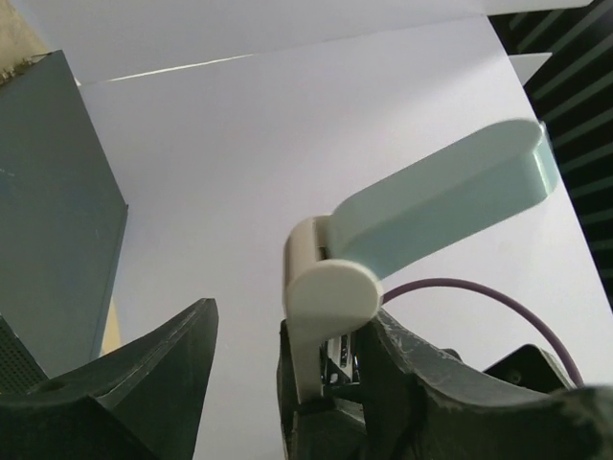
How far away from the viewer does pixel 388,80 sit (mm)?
About 893 millimeters.
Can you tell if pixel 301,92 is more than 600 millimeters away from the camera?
Yep.
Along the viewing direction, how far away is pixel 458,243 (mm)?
About 822 millimeters.
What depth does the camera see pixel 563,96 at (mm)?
About 2193 millimeters.
